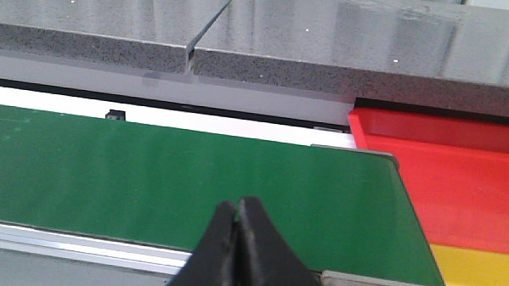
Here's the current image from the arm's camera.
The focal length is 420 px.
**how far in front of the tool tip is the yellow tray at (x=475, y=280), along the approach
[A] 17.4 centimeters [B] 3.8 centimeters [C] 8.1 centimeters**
A

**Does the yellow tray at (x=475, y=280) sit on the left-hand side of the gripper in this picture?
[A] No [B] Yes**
A

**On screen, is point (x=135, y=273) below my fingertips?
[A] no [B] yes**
B

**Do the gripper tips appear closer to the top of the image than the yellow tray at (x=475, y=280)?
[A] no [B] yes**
B

